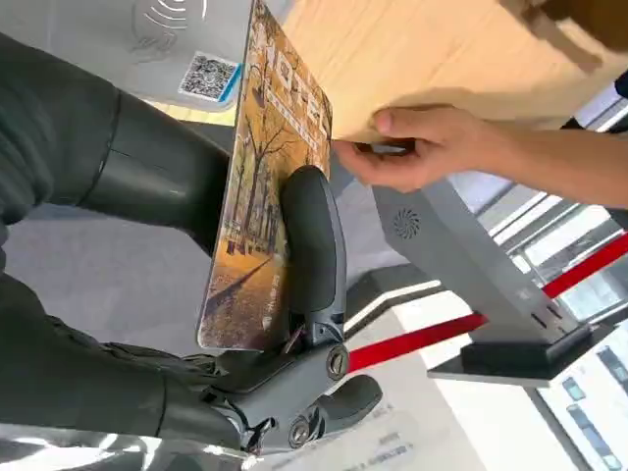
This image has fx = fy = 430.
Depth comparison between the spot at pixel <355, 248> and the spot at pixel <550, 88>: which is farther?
the spot at pixel <355, 248>

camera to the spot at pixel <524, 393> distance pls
10.7 ft

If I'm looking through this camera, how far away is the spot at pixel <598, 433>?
10.2 ft

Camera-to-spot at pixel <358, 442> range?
10.4 ft

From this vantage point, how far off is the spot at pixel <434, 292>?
10.4 ft

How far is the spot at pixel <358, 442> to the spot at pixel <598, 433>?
5.7 ft

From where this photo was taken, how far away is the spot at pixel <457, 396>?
9.4 ft

